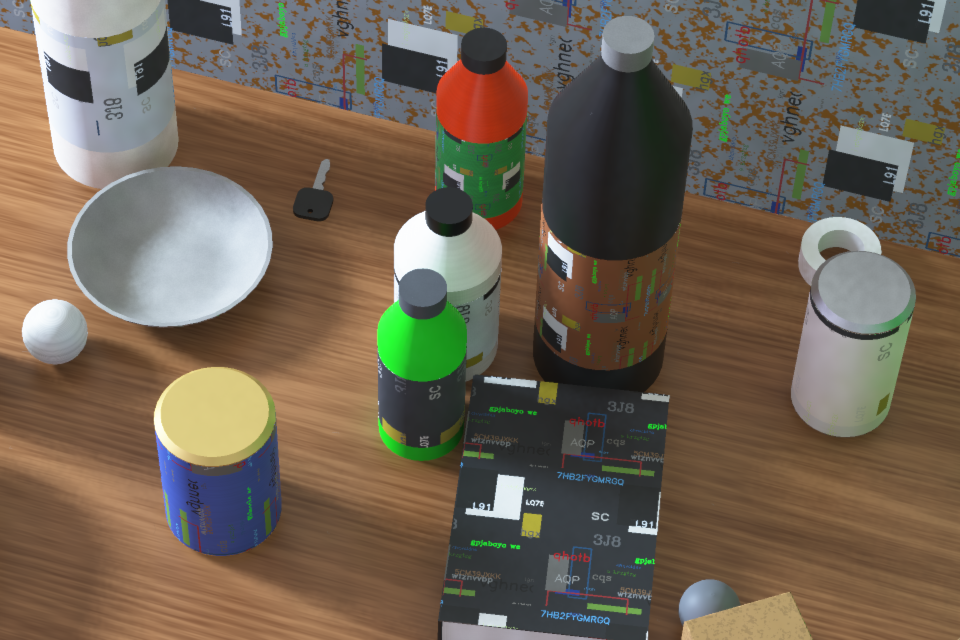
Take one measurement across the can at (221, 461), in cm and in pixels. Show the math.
Actual size ~ 7.3 cm
Edges: (160, 469), (278, 454)
Size in pixels = sqrt((278 - 160)**2 + (469 - 454)**2) = 119 px
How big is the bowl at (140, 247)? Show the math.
Actual size ~ 13.7 cm
Edges: (67, 247), (271, 247)
Size in pixels = 271 - 67 = 204 px
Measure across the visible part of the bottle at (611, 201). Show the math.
Actual size ~ 8.6 cm
Edges: (543, 194), (682, 209)
Size in pixels = sqrt((682 - 543)**2 + (209 - 194)**2) = 140 px
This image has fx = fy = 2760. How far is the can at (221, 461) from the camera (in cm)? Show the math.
Distance = focal length * actual size / size in pixels = 2760 * 7.3 / 119 = 169.3 cm
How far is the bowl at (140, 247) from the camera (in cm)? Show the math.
Distance = focal length * actual size / size in pixels = 2760 * 13.7 / 204 = 185.4 cm
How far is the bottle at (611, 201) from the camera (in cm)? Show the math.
Distance = focal length * actual size / size in pixels = 2760 * 8.6 / 140 = 169.5 cm
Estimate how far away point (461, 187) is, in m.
1.874
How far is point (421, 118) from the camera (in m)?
2.270
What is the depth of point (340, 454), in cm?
179.4
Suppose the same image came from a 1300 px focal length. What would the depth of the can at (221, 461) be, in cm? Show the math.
Distance = focal length * actual size / size in pixels = 1300 * 7.3 / 119 = 79.7 cm
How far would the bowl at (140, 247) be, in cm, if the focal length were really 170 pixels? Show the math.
Distance = focal length * actual size / size in pixels = 170 * 13.7 / 204 = 11.4 cm
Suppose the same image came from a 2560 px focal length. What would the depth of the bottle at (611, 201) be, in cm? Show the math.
Distance = focal length * actual size / size in pixels = 2560 * 8.6 / 140 = 157.3 cm
